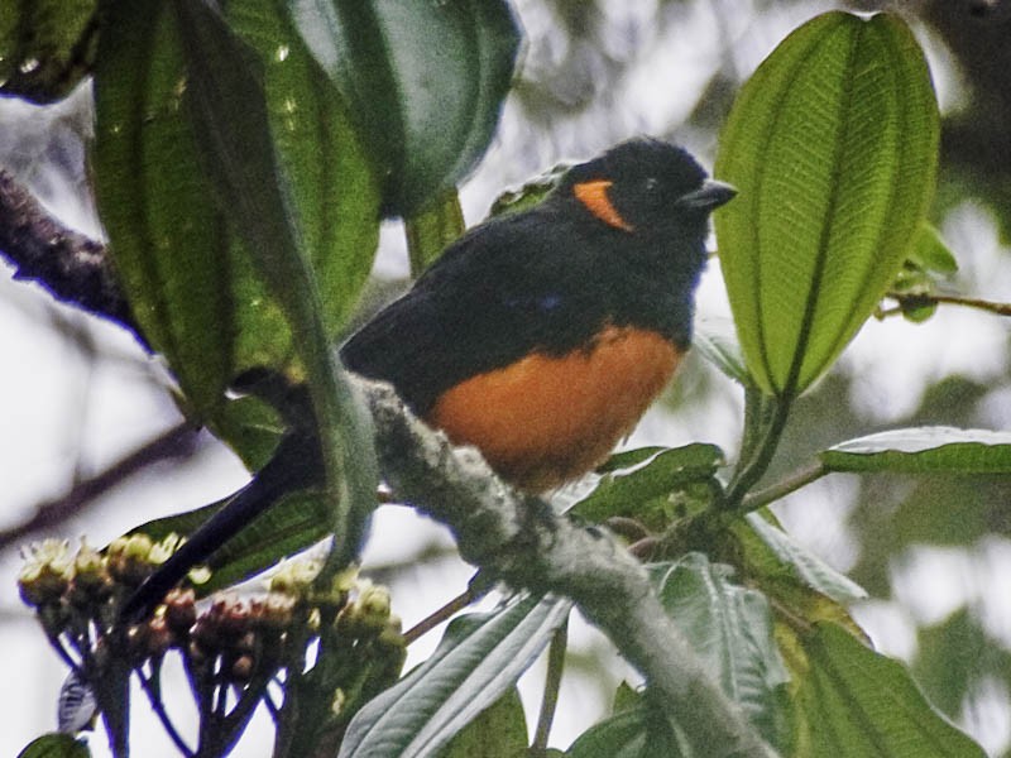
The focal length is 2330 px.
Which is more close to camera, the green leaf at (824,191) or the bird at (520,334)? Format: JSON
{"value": "green leaf"}
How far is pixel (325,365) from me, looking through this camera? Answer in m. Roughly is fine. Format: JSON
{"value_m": 0.36}
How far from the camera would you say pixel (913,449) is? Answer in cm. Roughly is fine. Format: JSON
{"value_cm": 47}
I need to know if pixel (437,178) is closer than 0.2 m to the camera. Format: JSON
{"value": false}
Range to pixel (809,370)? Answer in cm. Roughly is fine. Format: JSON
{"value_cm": 49}
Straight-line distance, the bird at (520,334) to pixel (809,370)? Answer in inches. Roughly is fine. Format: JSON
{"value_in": 4}
